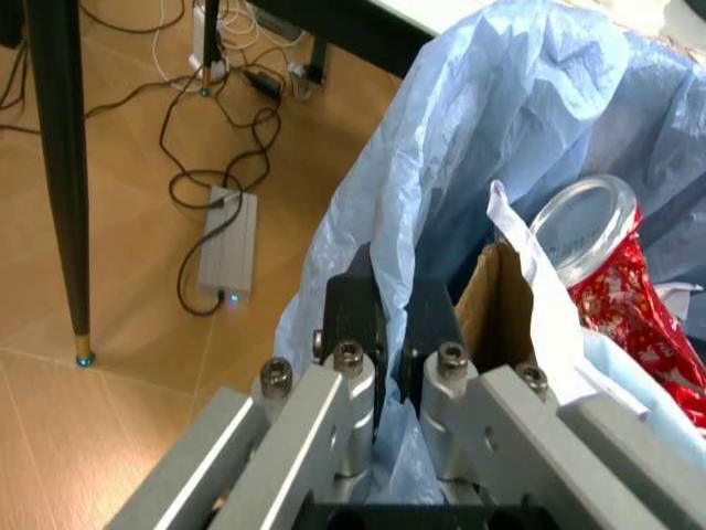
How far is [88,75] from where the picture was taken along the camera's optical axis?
1.083 metres

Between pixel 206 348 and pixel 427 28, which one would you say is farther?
pixel 206 348

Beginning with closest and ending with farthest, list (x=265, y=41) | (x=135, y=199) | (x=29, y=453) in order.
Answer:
(x=29, y=453) → (x=135, y=199) → (x=265, y=41)

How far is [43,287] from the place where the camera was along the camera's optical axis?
0.802 m

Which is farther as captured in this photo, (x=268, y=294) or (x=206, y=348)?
(x=268, y=294)

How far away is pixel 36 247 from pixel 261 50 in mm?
926

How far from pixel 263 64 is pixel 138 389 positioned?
0.998m

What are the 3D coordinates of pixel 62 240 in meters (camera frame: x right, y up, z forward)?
(-0.447, 0.035, 0.548)

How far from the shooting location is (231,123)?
1.208 metres

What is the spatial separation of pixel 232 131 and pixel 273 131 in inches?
5.52

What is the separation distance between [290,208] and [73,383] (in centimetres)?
64.3

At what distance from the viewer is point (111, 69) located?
3.700 feet

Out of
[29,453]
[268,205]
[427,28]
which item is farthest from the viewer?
[268,205]

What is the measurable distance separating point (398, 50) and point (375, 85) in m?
1.396

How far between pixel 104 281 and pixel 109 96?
49.6cm

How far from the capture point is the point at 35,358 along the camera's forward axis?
2.437 feet

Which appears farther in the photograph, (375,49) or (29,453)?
(29,453)

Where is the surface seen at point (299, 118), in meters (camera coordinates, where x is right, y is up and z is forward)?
(-0.193, 0.423, 1.335)

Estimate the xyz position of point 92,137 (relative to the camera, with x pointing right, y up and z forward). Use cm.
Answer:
(-73.2, 28.0, 100.0)

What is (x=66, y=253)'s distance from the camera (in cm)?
56.5

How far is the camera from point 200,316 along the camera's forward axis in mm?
895

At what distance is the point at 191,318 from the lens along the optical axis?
885 millimetres

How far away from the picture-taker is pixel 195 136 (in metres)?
1.131
